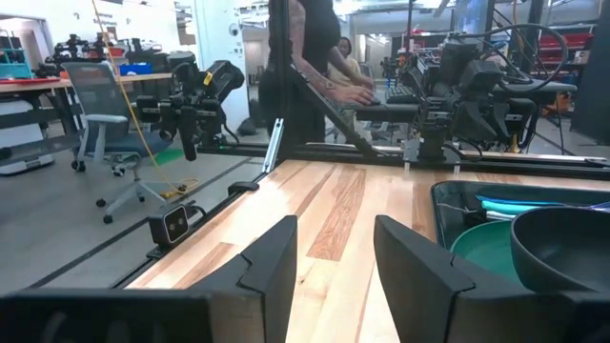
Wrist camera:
Could you check which is nearer to the camera, the point at (11, 190) or the point at (559, 218)? Answer in a sentence.
Comparing how far the point at (11, 190) and the point at (559, 218) are from the camera, the nearer is the point at (559, 218).
How far is the point at (283, 54) from me, looking through this camera? [cm] Answer in a sentence.
The distance between the lens and the point at (283, 54) is 74.3 cm.
From this vantage point, how far off is the point at (574, 225)? [cm] Answer in a sentence.
The camera is separated from the point at (574, 225) by 31.5 cm.
Please report the distance between the lens and the point at (532, 233). [cm] Answer in a sentence.
Measured from the camera, the point at (532, 233) is 31.0 cm away.
